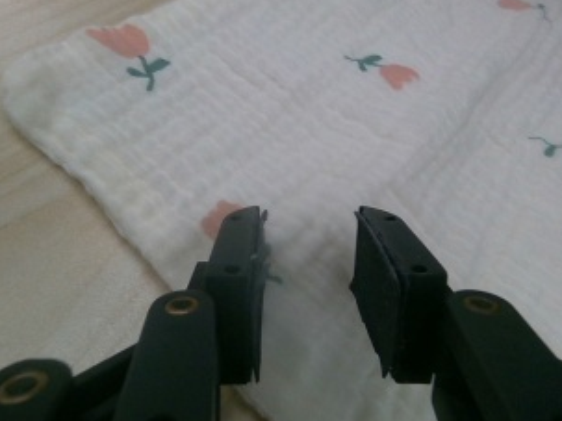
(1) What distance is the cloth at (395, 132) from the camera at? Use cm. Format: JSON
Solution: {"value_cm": 14.8}
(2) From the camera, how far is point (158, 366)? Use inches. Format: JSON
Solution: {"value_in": 2.2}
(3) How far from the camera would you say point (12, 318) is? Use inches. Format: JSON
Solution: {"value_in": 3.7}
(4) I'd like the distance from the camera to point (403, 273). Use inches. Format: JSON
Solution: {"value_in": 2.9}
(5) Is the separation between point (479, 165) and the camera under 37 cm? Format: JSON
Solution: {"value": true}
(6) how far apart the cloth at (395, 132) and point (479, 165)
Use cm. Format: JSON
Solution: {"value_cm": 3.5}
